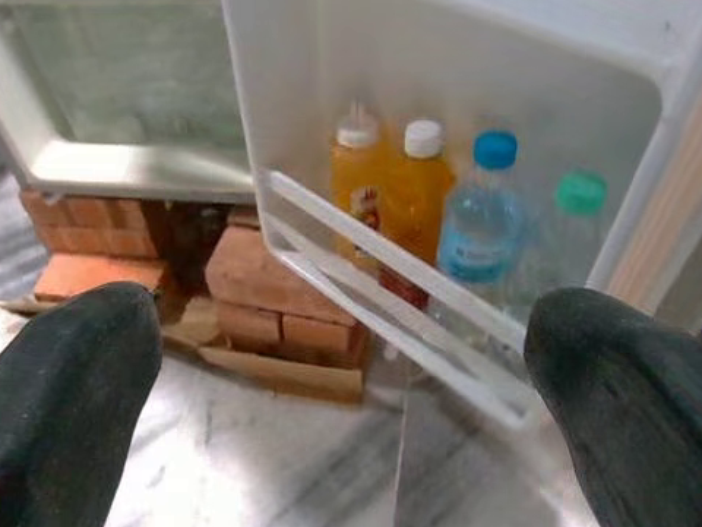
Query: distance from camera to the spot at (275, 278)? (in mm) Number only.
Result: 764
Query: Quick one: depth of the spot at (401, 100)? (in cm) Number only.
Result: 48.5
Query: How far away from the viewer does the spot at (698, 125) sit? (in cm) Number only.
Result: 26.8
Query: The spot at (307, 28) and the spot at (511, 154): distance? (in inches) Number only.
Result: 8.3
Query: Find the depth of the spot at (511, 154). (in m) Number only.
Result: 0.416
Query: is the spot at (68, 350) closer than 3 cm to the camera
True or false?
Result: false
